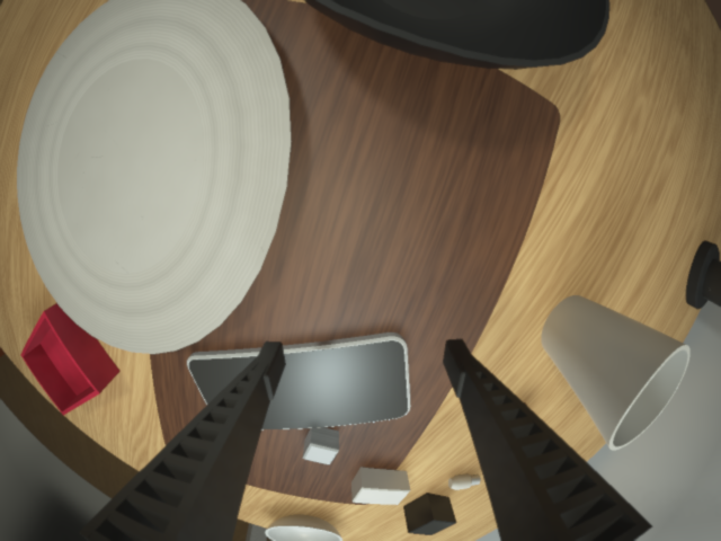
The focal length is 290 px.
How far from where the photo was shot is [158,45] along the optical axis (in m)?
0.107

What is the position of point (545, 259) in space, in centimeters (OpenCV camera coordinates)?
(12.7, -0.7, 17.1)

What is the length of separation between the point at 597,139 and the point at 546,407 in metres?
0.241

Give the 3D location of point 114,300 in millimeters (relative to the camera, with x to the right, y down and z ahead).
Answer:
(-176, 21, 154)

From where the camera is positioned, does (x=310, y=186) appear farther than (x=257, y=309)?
No

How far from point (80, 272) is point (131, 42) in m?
0.168

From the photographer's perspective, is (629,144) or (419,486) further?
(419,486)

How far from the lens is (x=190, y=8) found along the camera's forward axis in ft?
0.315

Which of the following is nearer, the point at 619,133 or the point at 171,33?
the point at 171,33

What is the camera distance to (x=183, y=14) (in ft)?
0.320

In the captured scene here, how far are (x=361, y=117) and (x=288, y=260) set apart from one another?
0.089 meters

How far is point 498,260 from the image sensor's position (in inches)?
6.66

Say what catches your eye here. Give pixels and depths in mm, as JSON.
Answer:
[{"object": "block", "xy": [380, 486], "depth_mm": 209}, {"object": "cube", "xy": [321, 445], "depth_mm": 186}, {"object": "tray", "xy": [61, 364], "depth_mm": 181}, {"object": "cup", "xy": [614, 365], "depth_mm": 110}, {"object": "phone", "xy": [321, 381], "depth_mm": 181}, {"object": "plug", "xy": [463, 481], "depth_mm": 231}]

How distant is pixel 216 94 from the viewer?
122 mm

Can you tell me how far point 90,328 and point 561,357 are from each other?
345 millimetres

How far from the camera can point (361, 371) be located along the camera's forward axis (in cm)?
17.9

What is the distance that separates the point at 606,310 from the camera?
0.476 ft

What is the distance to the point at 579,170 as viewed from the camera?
0.152 meters
